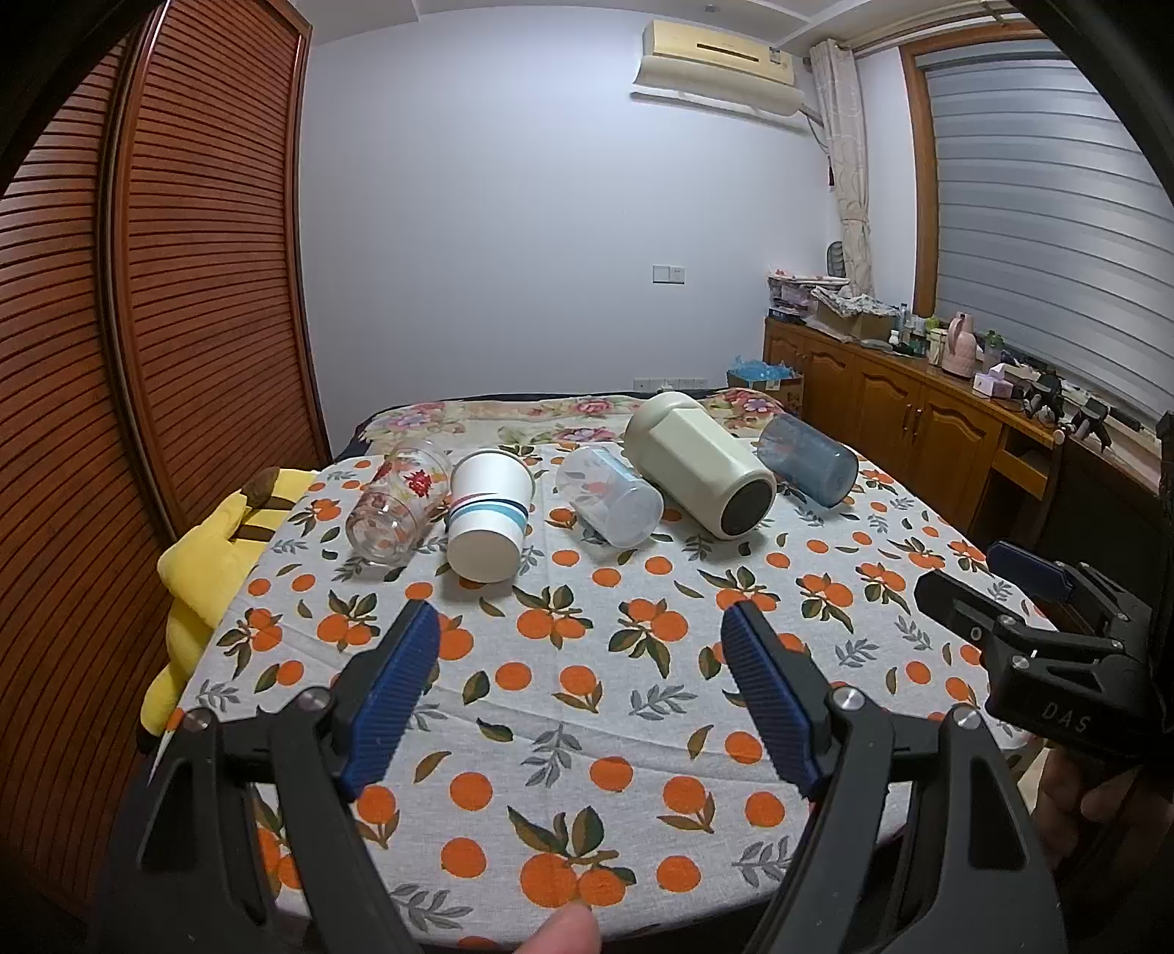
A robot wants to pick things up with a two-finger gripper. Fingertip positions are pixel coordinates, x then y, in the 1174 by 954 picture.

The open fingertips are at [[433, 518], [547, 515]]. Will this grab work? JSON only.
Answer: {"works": true}

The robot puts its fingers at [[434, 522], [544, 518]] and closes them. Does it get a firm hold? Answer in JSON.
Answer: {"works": true}

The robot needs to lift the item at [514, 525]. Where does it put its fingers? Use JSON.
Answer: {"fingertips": [[437, 517], [542, 513]]}

